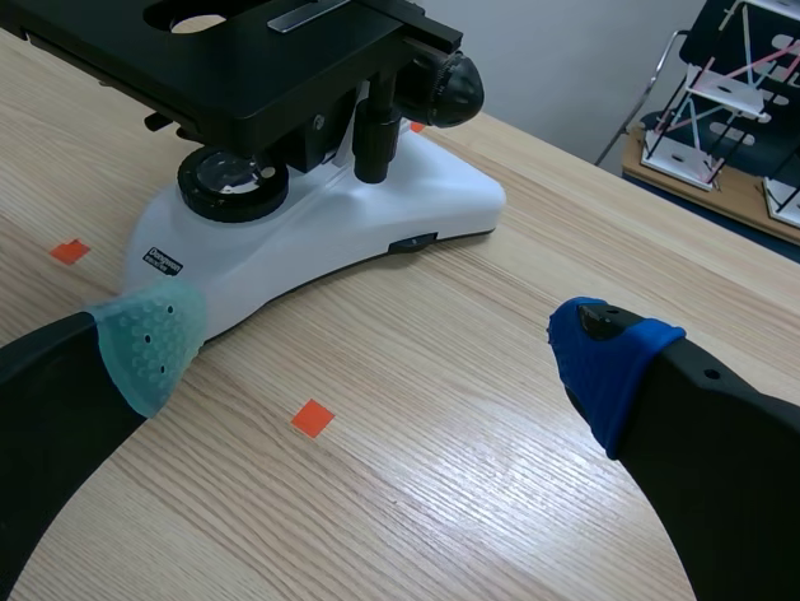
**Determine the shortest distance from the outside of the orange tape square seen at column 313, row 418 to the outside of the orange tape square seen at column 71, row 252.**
7.6 in

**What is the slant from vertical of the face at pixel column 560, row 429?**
90°

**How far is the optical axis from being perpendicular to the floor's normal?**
53°

